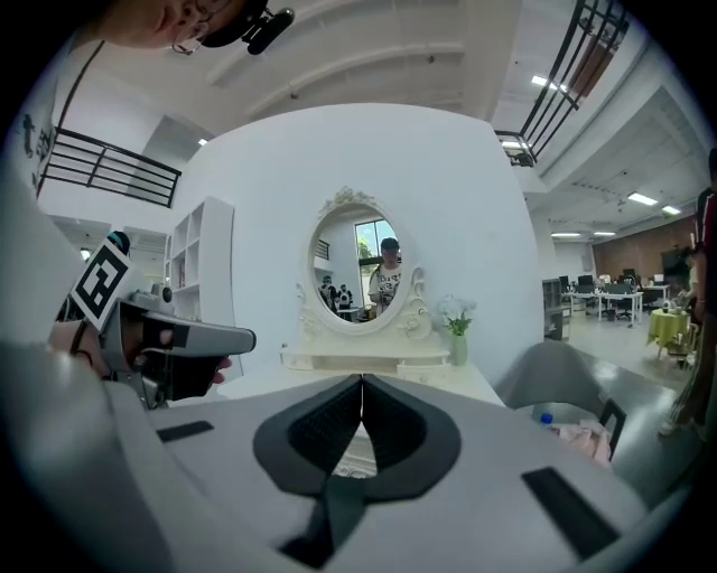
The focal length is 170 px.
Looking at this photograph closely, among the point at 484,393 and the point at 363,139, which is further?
the point at 363,139

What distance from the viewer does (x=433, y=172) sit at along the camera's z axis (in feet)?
2.342

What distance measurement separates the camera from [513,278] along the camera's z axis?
0.630m

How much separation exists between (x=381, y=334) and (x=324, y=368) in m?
0.311

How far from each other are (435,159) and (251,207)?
1.217 meters

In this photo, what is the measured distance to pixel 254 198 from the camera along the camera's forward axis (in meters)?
1.019

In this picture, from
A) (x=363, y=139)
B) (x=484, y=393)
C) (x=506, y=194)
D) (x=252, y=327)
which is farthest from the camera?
(x=252, y=327)

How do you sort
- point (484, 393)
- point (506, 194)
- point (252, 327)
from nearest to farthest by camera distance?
point (484, 393) < point (506, 194) < point (252, 327)

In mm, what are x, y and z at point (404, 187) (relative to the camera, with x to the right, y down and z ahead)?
(216, -497, 743)

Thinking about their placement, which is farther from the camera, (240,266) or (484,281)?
(240,266)

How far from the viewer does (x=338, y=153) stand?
2.753 ft

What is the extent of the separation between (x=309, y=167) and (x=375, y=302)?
90.7 cm

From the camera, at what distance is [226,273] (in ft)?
3.525

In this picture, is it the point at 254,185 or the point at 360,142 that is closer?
the point at 360,142

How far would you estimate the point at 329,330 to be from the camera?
2.691ft

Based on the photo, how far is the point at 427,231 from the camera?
2.359ft

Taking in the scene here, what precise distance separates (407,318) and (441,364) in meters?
0.233

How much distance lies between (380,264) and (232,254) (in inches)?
43.77

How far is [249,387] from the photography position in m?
0.553

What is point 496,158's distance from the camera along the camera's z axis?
639mm

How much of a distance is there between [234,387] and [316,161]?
125.3 centimetres

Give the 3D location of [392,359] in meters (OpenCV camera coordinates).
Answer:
(0.128, 0.288, 0.646)

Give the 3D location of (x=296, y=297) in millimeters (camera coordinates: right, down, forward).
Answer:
(-351, 47, 886)
